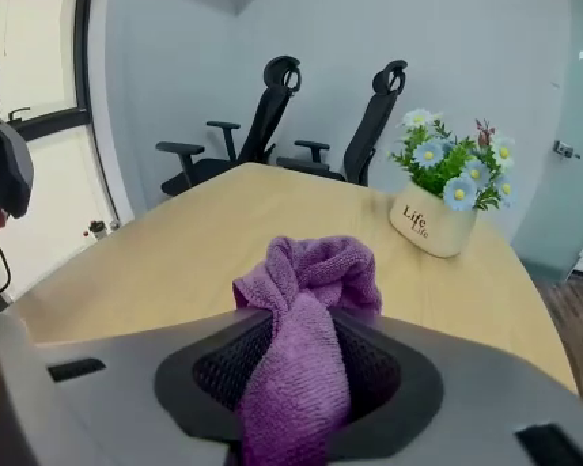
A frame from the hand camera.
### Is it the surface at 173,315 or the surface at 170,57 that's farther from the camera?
the surface at 170,57

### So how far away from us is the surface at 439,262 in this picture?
approximately 23.7cm

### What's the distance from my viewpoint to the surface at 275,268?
approximately 10.9cm

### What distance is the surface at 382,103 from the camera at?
approximately 77.0cm

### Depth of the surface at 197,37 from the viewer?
approximately 94.7cm

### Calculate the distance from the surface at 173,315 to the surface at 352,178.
approximately 102.5cm

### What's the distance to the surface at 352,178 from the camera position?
approximately 102.7cm

